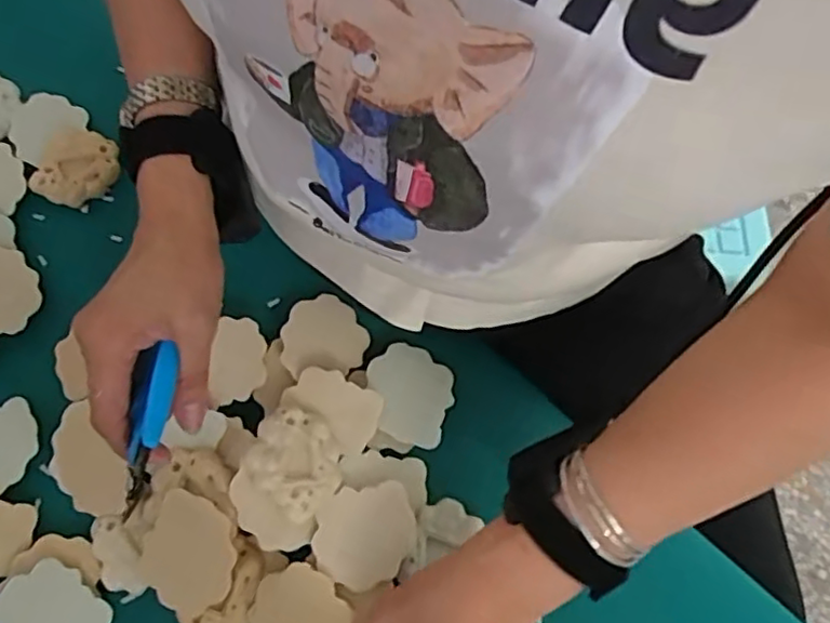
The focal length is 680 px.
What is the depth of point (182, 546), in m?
0.387
